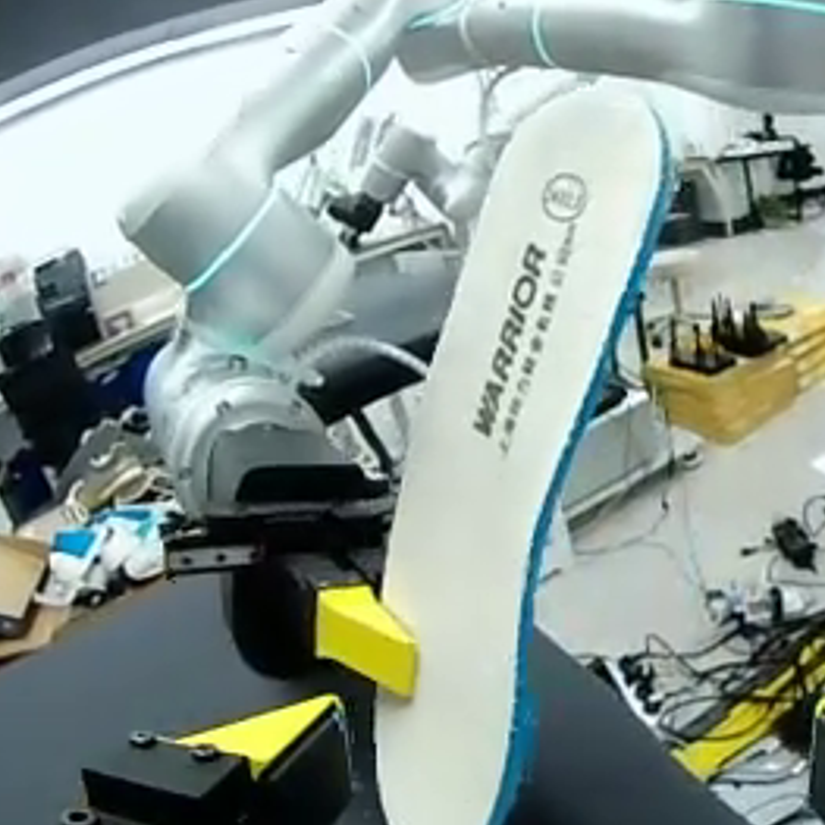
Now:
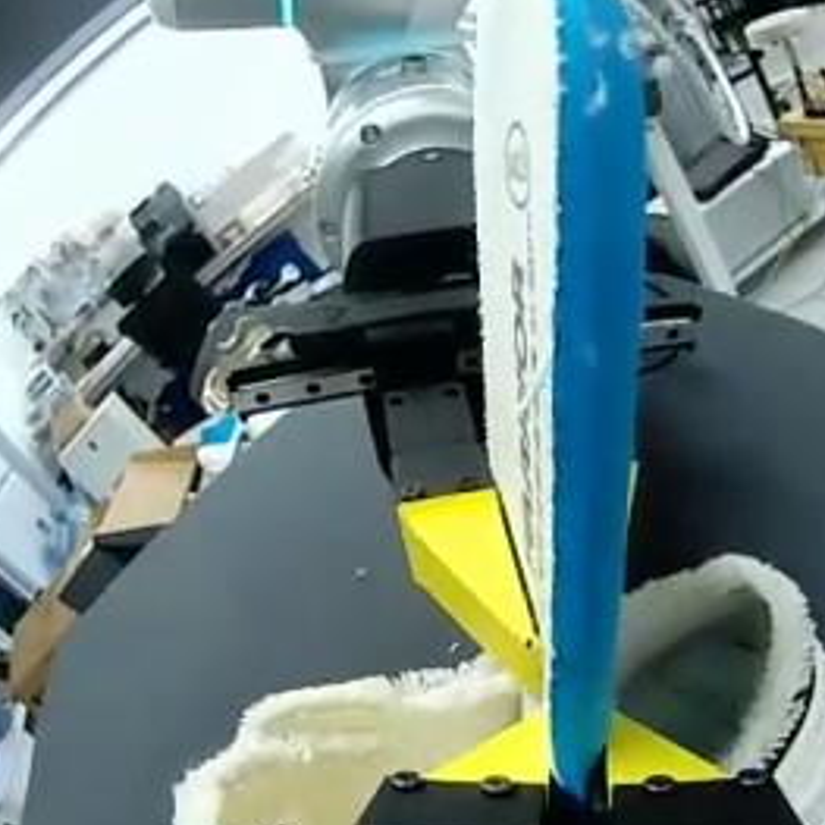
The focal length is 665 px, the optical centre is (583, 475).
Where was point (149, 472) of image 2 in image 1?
[1, 554]
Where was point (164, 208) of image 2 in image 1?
[67, 276]
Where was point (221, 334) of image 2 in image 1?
[95, 449]
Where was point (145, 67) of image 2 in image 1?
[98, 125]
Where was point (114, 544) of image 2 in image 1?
out of view
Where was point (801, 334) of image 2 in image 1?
[571, 675]
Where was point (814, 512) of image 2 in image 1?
[547, 815]
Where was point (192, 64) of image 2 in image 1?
[139, 140]
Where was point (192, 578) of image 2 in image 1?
[65, 720]
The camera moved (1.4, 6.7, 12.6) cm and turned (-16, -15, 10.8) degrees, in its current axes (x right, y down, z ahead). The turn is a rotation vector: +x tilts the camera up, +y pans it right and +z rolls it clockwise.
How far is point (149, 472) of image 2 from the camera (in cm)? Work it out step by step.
Same point in image 1: (1, 554)
Lens distortion: too large to triangulate
Depth ~ 130.9 cm
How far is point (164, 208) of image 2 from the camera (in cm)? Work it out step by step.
Same point in image 1: (67, 276)
Lens distortion: too large to triangulate
Depth ~ 337.7 cm
